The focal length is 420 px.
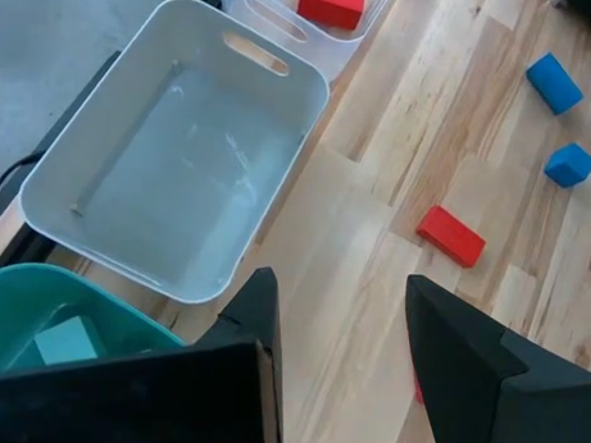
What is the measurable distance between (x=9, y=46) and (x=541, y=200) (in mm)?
1465

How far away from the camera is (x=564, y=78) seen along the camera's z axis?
413 millimetres

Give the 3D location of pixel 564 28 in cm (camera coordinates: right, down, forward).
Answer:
(32.4, -23.3, 46.5)

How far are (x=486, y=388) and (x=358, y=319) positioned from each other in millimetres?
306

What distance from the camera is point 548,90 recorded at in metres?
0.424

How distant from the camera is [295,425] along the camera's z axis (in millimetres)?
330

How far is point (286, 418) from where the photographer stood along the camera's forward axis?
33.0cm

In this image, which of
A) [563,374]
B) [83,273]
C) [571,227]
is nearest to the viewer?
[563,374]

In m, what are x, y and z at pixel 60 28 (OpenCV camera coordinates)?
(-0.696, -0.577, 1.314)

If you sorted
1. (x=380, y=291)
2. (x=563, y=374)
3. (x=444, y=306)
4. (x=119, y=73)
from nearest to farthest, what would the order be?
(x=563, y=374) → (x=444, y=306) → (x=119, y=73) → (x=380, y=291)

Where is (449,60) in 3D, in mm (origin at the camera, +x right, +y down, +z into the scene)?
(165, -172, 429)

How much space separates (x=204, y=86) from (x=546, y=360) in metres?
0.369

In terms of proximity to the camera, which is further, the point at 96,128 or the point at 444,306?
the point at 96,128

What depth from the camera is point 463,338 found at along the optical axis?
6.6 cm

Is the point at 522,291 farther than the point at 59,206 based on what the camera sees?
Yes

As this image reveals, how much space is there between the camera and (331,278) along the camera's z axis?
36.1 centimetres

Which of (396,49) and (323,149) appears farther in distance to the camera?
(396,49)

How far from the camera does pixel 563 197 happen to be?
415 mm

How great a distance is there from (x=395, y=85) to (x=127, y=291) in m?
0.311

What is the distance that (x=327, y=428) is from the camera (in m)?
0.334

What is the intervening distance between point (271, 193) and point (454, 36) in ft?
0.897

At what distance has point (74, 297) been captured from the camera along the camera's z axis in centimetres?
31.7

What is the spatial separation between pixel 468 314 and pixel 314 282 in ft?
0.935
